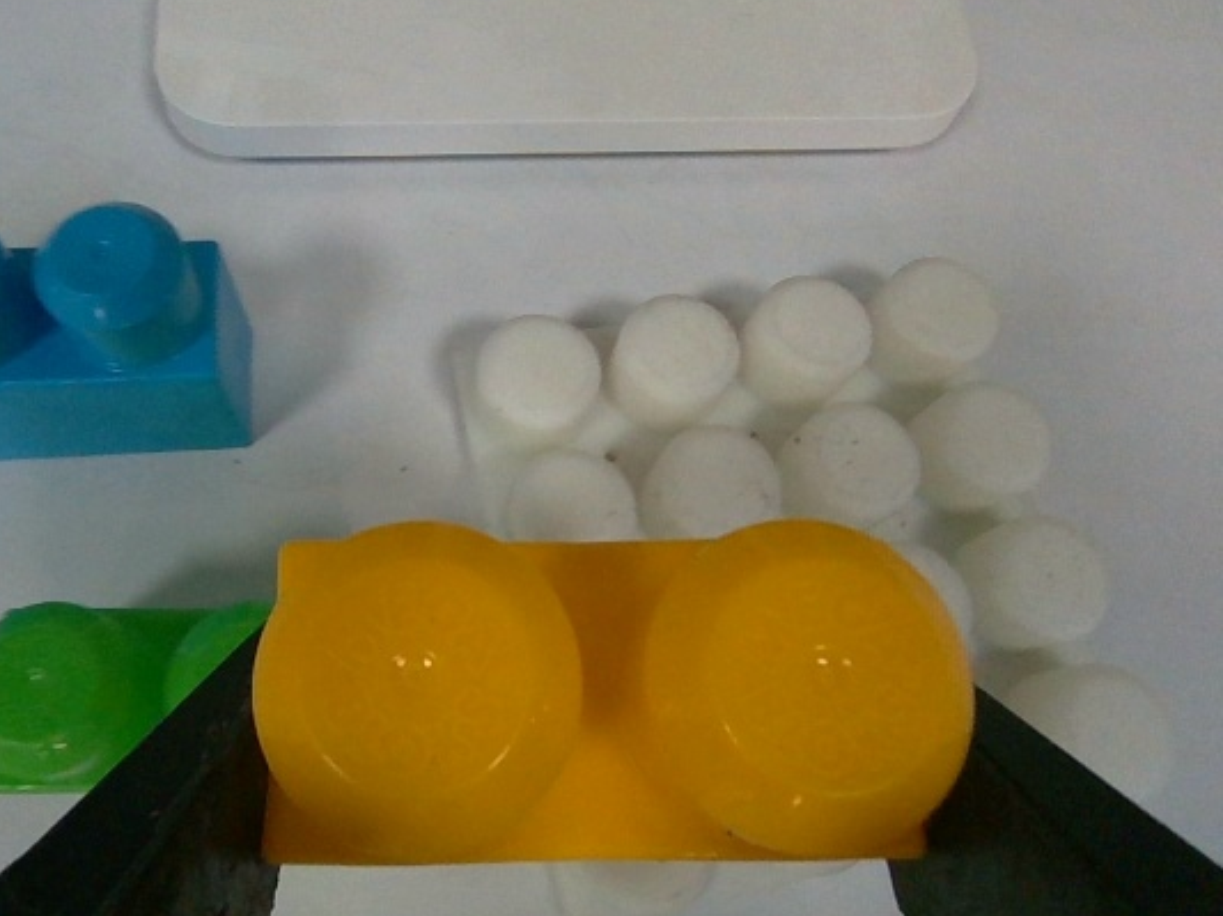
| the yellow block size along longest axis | 2 in. |
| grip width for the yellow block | 1 in. |
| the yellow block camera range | 3 in. |
